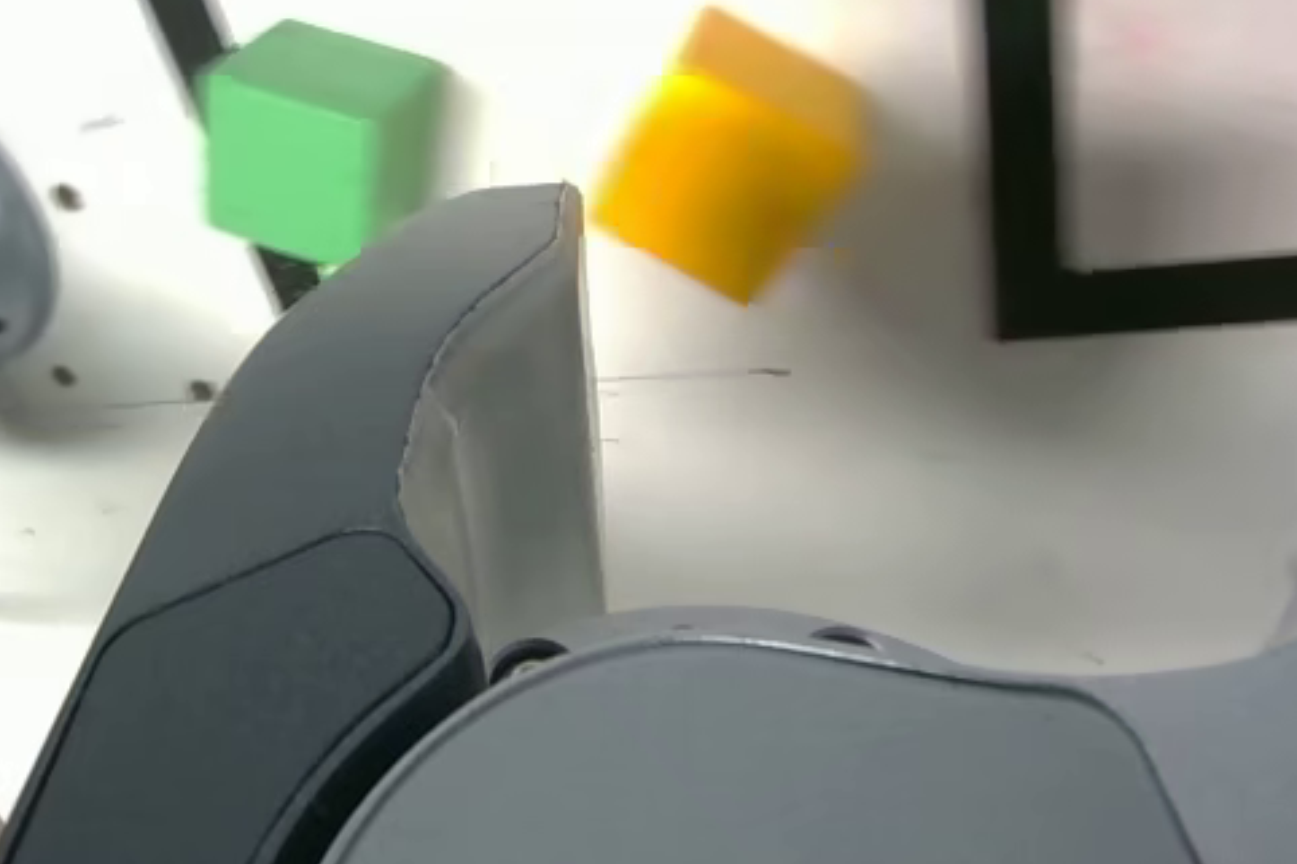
To pick up the green cube at (321, 117), how wide is it across? Tell me briefly. Answer: Approximately 53 mm.
Ignore everything else; how wide is the yellow cube at (741, 154)? Tell me briefly. Answer: 41 mm, roughly.
Please tell me the depth of the yellow cube at (741, 154) as seen from the camera. Tell me briefly. Answer: Close to 199 mm.
